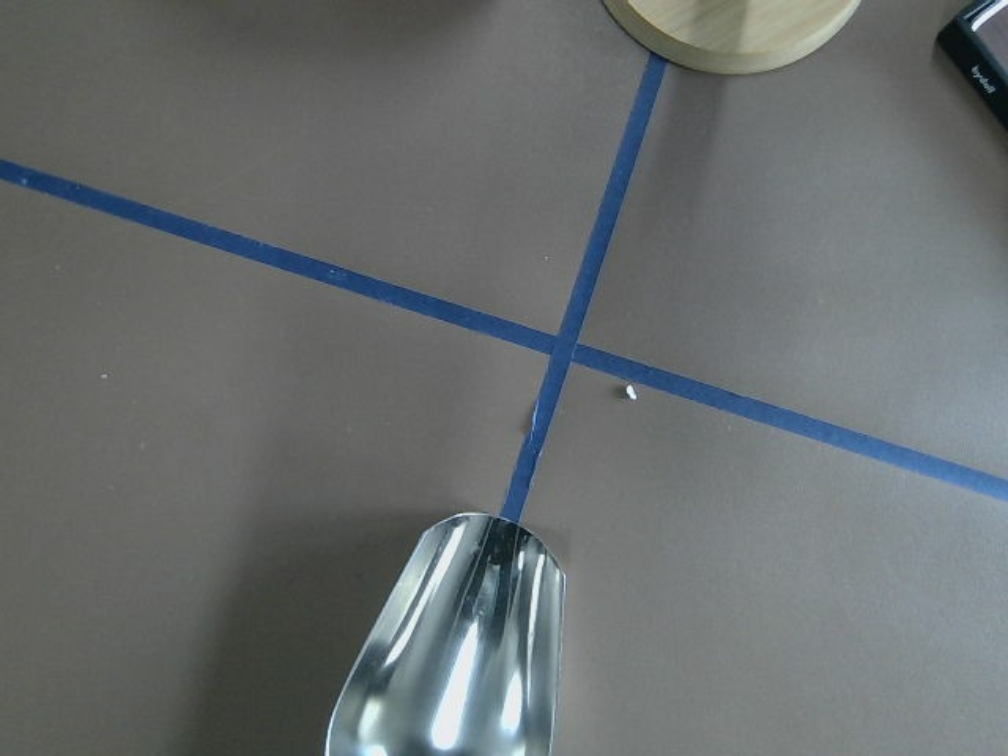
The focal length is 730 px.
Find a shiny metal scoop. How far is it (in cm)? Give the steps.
Location: (457, 670)
Edge pixels: (370, 632), (560, 644)
Span in pixels = sqrt((560 - 370)**2 + (644 - 632)**2) = 190 px
Actual span ~ 8.8 cm
Depth = focal length * actual span / span in pixels = 730 * 8.8 / 190 = 33.8 cm
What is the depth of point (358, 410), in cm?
36.0
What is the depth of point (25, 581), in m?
0.354
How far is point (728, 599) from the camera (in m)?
0.355
